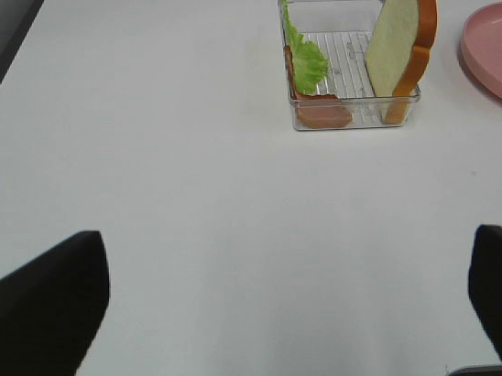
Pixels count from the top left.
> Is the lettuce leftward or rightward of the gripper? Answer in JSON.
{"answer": "right"}
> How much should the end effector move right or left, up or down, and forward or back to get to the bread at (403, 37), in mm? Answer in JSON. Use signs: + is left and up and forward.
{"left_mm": -117, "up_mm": 10, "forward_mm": 347}
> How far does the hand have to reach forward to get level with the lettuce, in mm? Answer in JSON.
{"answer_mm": 422}
